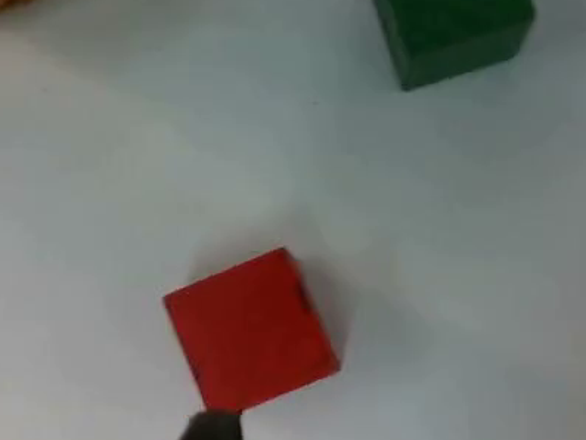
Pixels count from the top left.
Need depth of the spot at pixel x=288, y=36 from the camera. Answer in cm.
37.9 centimeters
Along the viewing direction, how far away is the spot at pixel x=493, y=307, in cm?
35.7 centimeters
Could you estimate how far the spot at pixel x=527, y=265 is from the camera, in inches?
14.1 inches
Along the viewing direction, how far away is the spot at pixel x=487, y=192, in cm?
36.3 centimeters
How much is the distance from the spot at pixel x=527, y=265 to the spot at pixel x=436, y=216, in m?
0.040 meters
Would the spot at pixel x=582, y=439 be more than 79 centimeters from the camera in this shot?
nope
